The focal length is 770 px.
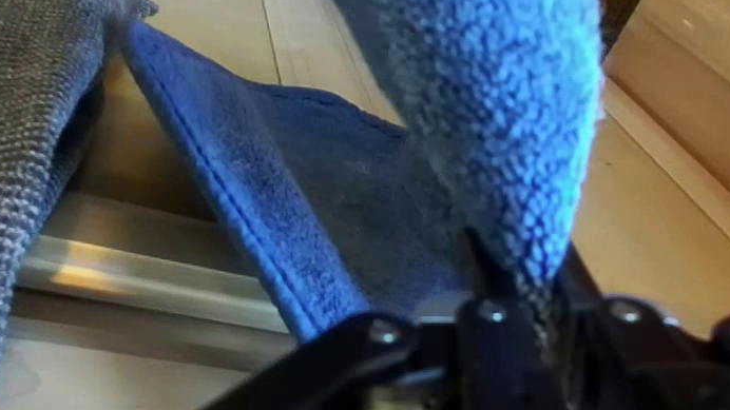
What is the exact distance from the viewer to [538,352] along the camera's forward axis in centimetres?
11.0

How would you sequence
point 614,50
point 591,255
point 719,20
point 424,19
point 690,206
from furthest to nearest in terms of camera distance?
point 614,50 → point 719,20 → point 690,206 → point 591,255 → point 424,19

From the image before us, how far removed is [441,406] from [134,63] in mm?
248

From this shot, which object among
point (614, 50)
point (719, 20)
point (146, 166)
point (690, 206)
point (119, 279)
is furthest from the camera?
point (614, 50)

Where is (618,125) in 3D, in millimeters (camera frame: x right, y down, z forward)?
(256, -80, 778)

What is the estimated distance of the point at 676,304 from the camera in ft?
1.525

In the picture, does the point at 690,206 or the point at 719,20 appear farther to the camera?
the point at 719,20

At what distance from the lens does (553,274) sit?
0.145m

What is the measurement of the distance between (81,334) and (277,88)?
22.1 cm

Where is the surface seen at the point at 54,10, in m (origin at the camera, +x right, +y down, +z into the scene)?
(-0.122, -0.076, 0.307)

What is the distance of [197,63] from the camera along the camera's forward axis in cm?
37.7

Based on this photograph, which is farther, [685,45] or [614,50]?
[614,50]

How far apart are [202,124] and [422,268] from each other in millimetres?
108

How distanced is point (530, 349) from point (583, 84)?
6.0cm

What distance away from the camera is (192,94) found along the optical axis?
13.18 inches

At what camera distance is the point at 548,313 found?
5.77 inches

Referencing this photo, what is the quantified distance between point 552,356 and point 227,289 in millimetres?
185

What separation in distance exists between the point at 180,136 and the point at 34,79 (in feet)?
0.193

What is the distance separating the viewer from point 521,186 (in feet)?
0.477

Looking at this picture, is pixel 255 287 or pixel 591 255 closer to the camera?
pixel 255 287

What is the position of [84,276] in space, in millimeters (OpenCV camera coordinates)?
(-101, 26, 282)

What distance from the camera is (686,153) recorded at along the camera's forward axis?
768 mm

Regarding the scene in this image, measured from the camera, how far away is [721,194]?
70.7cm
